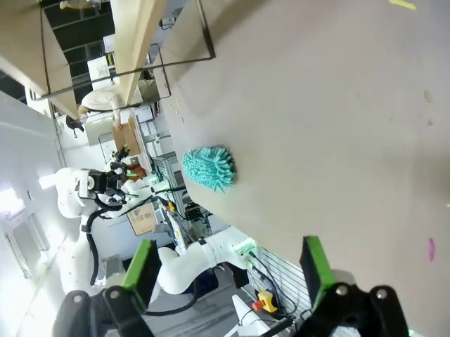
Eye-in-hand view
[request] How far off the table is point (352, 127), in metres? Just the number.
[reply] 0.000
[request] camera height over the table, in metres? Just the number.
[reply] 0.225
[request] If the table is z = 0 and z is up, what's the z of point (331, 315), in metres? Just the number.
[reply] 0.183
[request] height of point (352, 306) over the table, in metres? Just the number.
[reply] 0.171
